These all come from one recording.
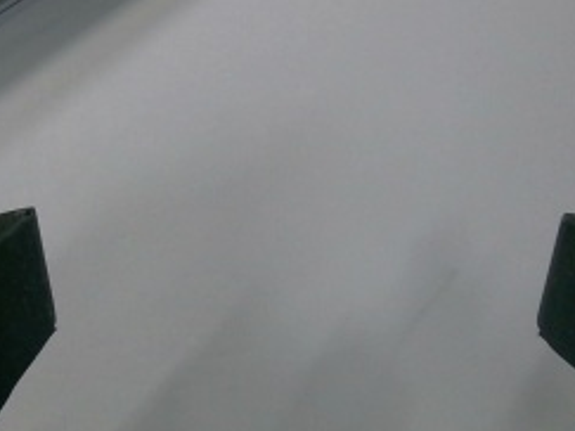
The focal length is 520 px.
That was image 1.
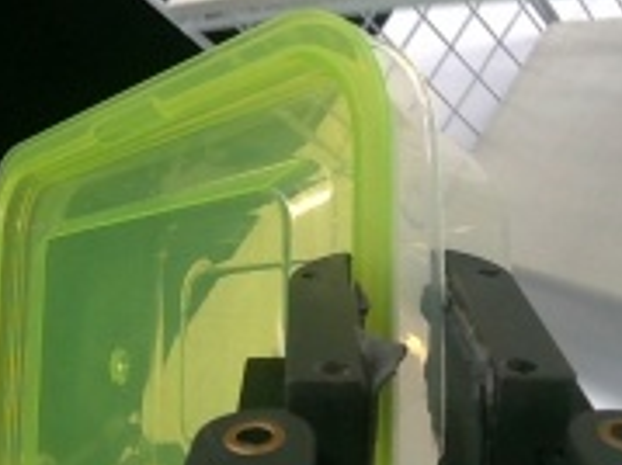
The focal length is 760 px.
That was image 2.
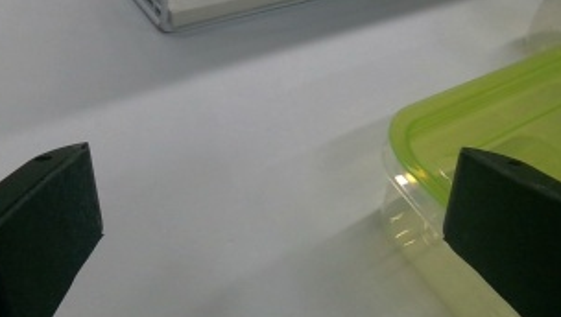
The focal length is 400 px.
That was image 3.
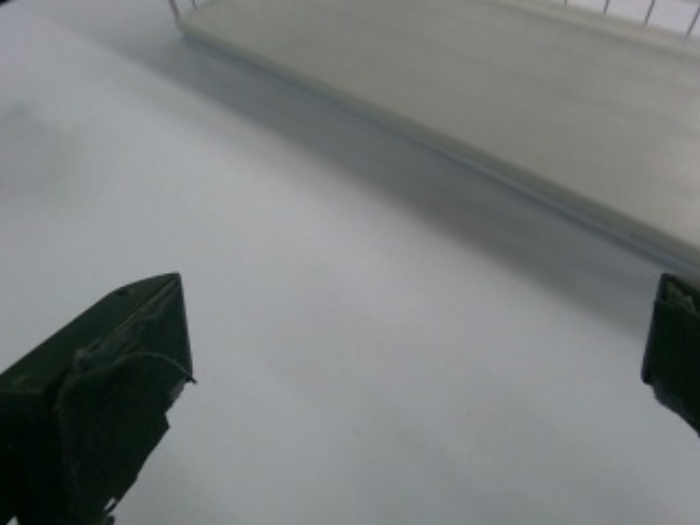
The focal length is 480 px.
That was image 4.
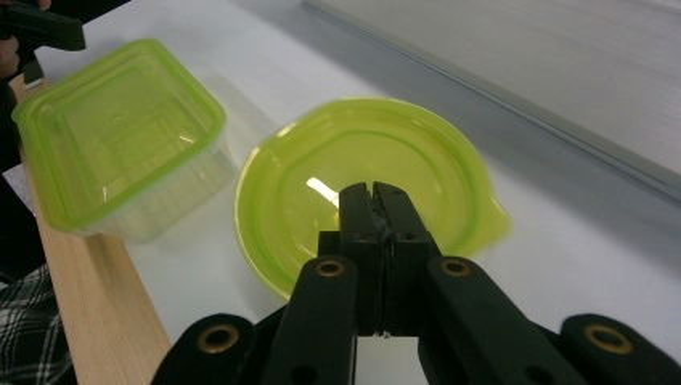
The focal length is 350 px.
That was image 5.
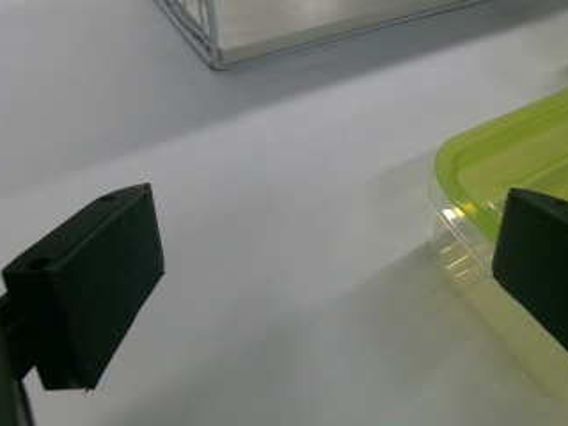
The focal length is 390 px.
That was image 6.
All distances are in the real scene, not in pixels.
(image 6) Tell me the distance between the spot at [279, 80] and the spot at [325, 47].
They're about 0.052 meters apart.

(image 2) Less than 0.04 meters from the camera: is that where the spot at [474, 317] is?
No

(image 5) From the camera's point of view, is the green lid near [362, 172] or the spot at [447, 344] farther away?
The green lid near [362, 172], it's more distant.

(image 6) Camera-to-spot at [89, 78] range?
0.236 meters or so.

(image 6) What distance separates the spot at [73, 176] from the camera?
The camera is 0.188 meters from the spot at [73, 176].

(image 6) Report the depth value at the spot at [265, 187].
0.188 meters from the camera.

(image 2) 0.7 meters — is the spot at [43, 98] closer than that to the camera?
No

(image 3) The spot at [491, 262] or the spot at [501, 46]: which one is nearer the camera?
The spot at [491, 262] is closest.

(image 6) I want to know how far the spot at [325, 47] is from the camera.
It's about 0.267 meters away.

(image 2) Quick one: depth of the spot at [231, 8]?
Somewhere near 0.286 meters.

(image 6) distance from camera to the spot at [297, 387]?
Roughly 0.133 meters.

